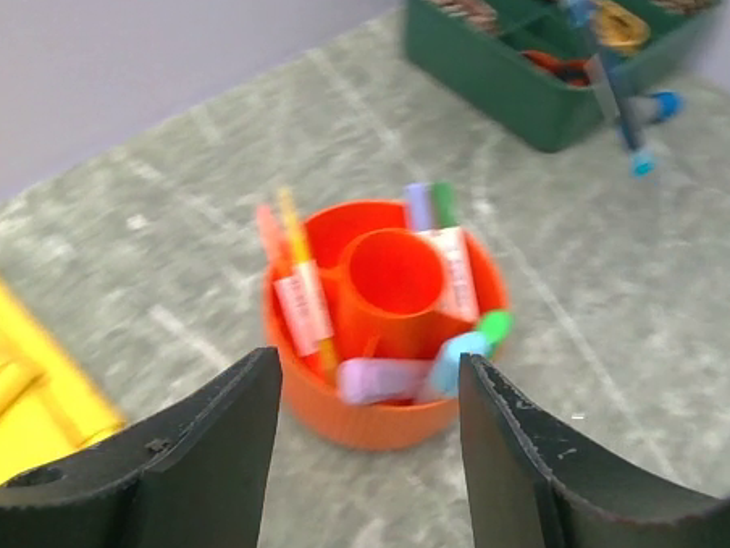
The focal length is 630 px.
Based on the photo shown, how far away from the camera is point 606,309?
507 mm

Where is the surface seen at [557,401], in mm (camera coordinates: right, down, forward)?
(141, 93, 453)

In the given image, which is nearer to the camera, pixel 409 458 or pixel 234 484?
pixel 234 484

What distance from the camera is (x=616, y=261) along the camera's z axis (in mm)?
540

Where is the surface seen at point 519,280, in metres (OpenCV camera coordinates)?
(0.128, 0.005, 0.519)

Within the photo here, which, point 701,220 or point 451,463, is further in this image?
point 701,220

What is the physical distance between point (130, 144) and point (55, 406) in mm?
264

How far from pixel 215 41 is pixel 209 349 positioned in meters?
0.305

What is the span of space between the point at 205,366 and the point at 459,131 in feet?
1.118

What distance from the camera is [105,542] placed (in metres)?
0.061

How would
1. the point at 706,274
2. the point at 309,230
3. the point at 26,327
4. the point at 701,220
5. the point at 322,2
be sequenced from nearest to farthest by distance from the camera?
the point at 309,230 → the point at 26,327 → the point at 706,274 → the point at 701,220 → the point at 322,2

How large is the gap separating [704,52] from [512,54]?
323mm

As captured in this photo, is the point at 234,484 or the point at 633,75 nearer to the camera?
the point at 234,484

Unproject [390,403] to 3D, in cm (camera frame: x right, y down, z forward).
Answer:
(1.4, 7.3, 35.6)

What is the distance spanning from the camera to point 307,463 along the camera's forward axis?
0.412 metres

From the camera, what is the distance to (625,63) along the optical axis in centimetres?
58.0

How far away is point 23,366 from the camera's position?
404 millimetres

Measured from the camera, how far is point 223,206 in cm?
54.1

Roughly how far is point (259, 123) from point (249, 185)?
0.081 m

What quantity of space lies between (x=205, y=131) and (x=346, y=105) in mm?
140

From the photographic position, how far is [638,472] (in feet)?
0.261

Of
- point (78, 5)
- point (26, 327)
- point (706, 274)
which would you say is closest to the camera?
point (26, 327)

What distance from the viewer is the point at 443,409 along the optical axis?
0.357m
